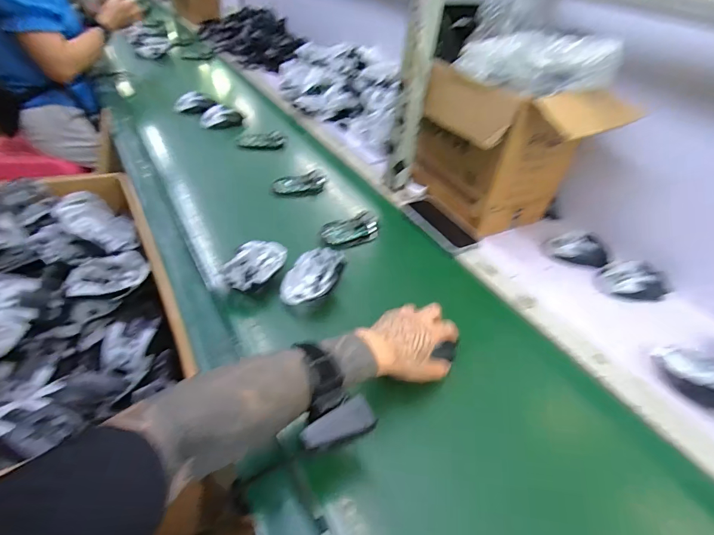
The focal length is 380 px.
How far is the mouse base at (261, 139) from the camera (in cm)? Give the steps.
Edge pixels: (236, 140), (286, 140)
Real size ≈ 11.9 cm
Size in pixels = 286 − 236 = 50 px
Distance = focal length × real size ÷ size in pixels = 380 × 11.9 ÷ 50 = 90.4 cm
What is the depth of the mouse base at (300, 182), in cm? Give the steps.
Edge pixels: (273, 191), (326, 178)
Real size ≈ 11.6 cm
Size in pixels = √((326 − 273)² + (191 − 178)²) = 55 px
Distance = focal length × real size ÷ size in pixels = 380 × 11.6 ÷ 55 = 80.1 cm
